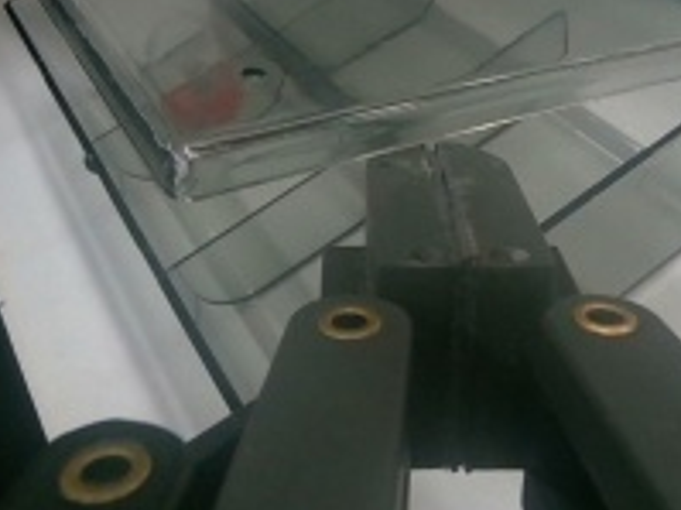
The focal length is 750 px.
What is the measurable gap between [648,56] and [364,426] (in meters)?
0.108

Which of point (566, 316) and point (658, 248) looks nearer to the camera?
point (566, 316)

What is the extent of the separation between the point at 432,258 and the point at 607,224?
6.9 centimetres

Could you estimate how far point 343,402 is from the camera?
6.4 cm

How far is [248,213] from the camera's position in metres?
0.204

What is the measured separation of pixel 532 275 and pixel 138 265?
0.149 m

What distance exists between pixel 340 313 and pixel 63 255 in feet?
0.535

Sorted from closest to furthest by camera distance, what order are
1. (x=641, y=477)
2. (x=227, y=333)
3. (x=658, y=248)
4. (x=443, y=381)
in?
(x=641, y=477), (x=443, y=381), (x=658, y=248), (x=227, y=333)

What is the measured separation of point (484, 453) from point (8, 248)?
0.183 m

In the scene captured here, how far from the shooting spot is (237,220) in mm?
203

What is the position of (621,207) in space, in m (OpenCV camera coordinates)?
(0.054, -0.009, 0.139)

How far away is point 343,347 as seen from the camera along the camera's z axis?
71mm

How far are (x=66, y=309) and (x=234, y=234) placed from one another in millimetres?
50

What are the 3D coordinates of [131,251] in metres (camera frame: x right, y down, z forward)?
(-0.058, -0.001, 0.212)

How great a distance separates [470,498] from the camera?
14.8 cm

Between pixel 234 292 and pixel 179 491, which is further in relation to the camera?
pixel 234 292

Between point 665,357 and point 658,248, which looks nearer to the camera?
point 665,357

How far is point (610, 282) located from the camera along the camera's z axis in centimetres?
15.8

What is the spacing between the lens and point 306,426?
6.2 centimetres

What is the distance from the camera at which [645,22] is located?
15.0 cm

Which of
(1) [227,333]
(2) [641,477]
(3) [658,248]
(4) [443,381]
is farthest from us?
(1) [227,333]

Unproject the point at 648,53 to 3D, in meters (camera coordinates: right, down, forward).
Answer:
(0.060, -0.039, 0.138)

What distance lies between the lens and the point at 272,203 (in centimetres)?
20.4
